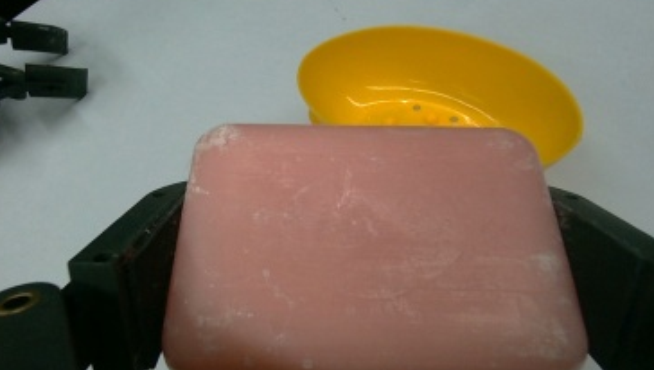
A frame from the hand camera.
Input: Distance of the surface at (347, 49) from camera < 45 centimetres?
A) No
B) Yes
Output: B) Yes
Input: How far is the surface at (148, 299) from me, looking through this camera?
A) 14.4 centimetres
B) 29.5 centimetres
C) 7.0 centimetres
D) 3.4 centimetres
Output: C) 7.0 centimetres
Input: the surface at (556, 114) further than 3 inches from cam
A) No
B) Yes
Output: B) Yes
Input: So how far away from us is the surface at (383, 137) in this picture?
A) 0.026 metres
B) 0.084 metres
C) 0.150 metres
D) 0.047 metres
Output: B) 0.084 metres
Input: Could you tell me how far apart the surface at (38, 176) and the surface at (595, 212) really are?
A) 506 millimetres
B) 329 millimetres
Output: B) 329 millimetres
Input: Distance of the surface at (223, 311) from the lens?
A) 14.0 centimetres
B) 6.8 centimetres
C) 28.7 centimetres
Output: B) 6.8 centimetres
